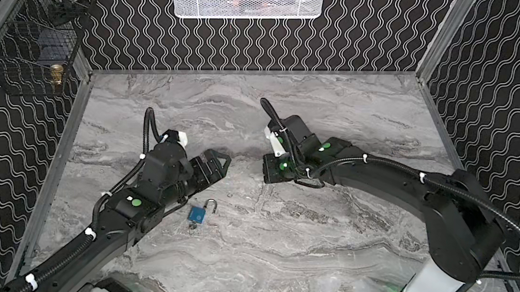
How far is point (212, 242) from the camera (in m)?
0.866
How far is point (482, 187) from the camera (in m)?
0.956
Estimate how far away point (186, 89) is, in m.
1.180
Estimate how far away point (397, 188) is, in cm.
52.5
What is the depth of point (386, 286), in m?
0.807
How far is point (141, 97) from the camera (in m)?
1.158
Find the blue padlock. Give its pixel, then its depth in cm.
(197, 214), 90.2 cm
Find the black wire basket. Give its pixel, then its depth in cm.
(32, 50), 94.5 cm
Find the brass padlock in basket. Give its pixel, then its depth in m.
(57, 69), 0.822 m
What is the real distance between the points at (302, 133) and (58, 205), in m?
0.671
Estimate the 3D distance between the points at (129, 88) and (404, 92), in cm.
91.3
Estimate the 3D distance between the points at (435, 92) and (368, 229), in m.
0.581
